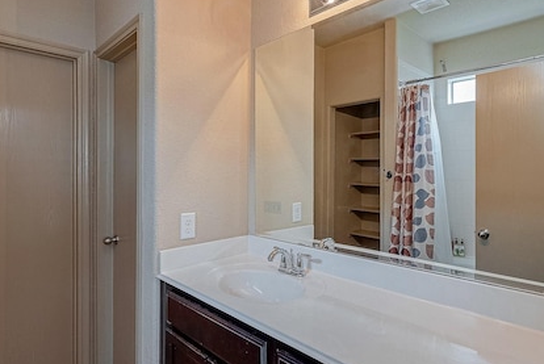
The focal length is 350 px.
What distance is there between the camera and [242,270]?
65.1 inches

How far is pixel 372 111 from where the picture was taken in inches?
56.5

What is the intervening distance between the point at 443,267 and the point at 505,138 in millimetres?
473

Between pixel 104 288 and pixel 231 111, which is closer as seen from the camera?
pixel 231 111

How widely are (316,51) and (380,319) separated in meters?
1.18

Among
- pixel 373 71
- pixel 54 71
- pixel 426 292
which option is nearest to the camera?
pixel 426 292

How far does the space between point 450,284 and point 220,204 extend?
112cm

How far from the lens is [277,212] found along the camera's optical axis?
6.08ft

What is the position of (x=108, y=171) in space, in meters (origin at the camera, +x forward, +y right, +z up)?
(2.23, -1.03, 0.07)

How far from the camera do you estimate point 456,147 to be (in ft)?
3.98

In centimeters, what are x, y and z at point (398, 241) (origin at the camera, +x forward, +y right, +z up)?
(135, 49, -23)

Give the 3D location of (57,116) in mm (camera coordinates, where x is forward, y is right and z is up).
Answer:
(2125, -1291, 400)

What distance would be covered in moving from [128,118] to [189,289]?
1155 mm

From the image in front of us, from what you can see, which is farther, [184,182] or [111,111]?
[111,111]

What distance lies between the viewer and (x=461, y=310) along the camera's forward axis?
3.63ft

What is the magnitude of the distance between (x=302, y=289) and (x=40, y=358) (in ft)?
5.70

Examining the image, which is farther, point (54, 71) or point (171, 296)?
point (54, 71)

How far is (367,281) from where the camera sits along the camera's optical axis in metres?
1.38

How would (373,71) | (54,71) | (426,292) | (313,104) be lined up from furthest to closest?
1. (54,71)
2. (313,104)
3. (373,71)
4. (426,292)

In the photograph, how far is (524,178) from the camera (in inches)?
42.2

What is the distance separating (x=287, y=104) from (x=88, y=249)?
1505mm

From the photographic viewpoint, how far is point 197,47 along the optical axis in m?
1.72

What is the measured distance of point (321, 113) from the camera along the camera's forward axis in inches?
64.9
